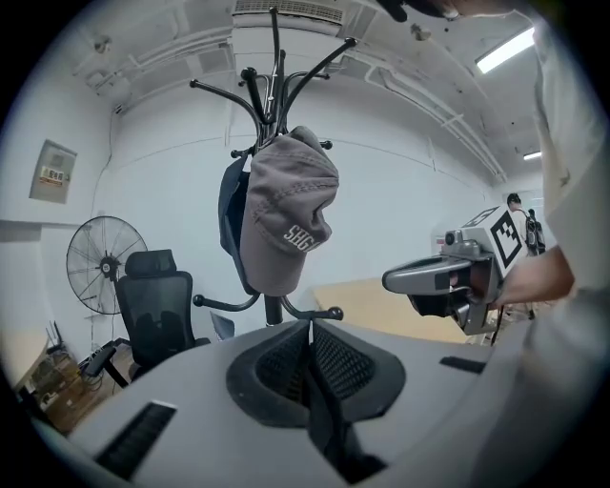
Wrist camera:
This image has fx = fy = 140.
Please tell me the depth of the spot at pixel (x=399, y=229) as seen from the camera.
1.478 meters
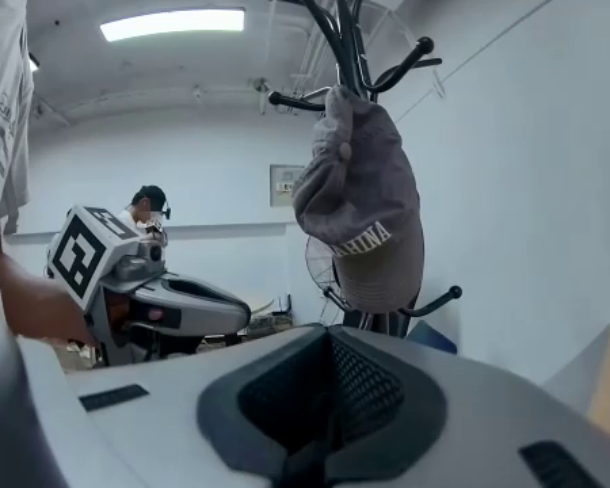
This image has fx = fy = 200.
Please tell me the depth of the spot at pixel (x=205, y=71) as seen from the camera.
1.845 meters
